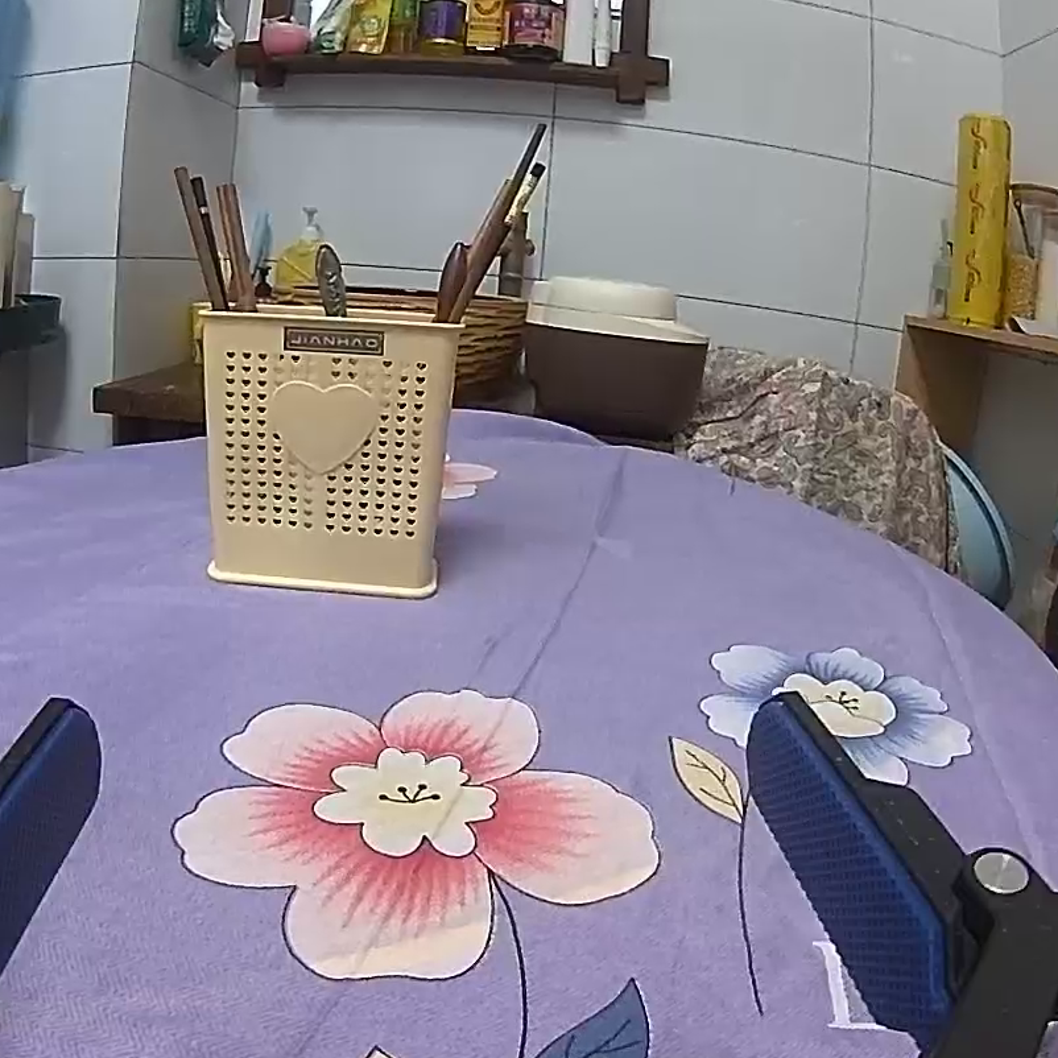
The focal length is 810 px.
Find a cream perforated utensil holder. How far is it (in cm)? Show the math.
Location: (330, 418)
Edge pixels: (208, 441), (442, 460)
Apparent size = √((442 - 208)² + (460 - 441)²) = 235 px
Real size ≈ 12.9 cm
Distance from the camera = focal length × real size / apparent size = 810 × 12.9 / 235 = 44.5 cm
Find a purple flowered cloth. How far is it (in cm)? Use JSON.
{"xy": [389, 1007], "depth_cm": 18.5}
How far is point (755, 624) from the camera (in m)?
0.438
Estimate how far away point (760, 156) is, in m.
1.282
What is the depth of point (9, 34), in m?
0.972
